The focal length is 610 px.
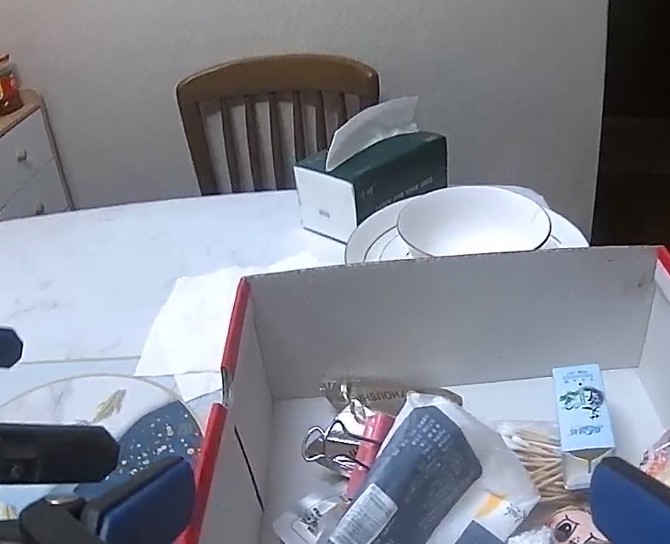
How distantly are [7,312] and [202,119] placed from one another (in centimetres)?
83.0

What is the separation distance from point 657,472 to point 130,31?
1329 mm

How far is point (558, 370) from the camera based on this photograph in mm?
359

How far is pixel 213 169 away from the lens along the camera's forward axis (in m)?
1.41

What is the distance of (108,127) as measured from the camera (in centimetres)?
138.8

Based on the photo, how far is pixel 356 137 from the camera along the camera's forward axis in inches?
24.02

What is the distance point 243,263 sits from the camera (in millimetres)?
621

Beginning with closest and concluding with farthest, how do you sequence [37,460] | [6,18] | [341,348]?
[37,460] → [341,348] → [6,18]

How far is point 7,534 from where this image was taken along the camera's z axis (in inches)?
3.10

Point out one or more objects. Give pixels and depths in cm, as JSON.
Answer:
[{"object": "dark blue packet", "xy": [408, 482], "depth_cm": 27.6}]

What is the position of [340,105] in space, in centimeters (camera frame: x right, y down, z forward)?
(0.8, -35.0, 128.2)

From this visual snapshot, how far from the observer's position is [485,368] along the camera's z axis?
42.8 cm

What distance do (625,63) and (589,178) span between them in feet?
5.55

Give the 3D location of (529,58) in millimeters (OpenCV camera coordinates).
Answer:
(409, -467, 1246)

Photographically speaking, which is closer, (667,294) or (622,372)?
(667,294)

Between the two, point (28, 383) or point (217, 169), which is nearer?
point (28, 383)

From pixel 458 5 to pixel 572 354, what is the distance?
997 mm

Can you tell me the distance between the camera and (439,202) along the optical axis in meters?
0.50
